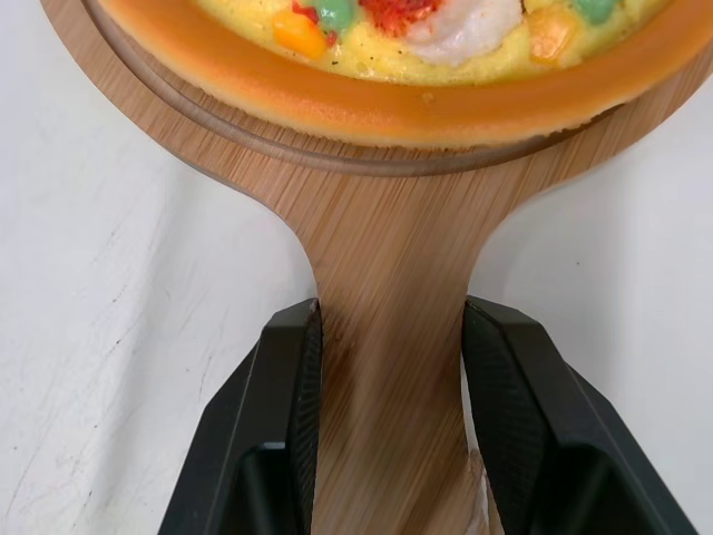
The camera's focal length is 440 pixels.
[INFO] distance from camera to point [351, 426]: 0.093 m
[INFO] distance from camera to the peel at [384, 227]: 0.096 m
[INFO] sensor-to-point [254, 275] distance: 0.108 m
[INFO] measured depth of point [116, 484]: 0.100 m
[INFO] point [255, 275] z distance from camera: 0.108 m
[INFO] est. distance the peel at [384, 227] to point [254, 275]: 0.035 m
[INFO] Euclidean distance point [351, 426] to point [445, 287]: 0.036 m
